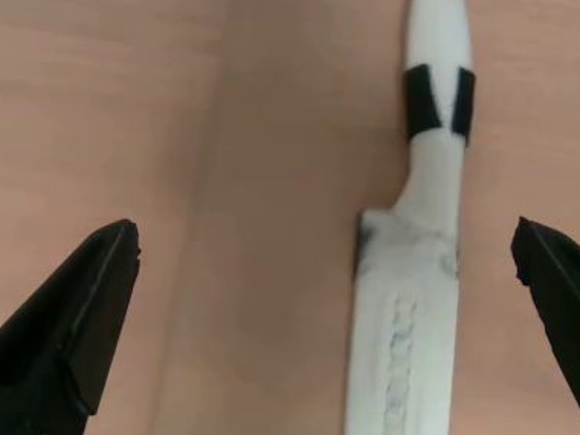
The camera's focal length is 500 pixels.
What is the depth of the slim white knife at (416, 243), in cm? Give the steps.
True size ≈ 4.9 cm
Endpoints: (358, 239), (457, 247)
Apparent size = √((457 − 358)² + (247 − 239)²) = 99 px
Depth = focal length × true size ÷ apparent size = 500 × 4.9 ÷ 99 = 24.7 cm
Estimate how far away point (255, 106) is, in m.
0.262
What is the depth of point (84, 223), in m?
0.245
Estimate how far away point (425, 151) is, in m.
0.239
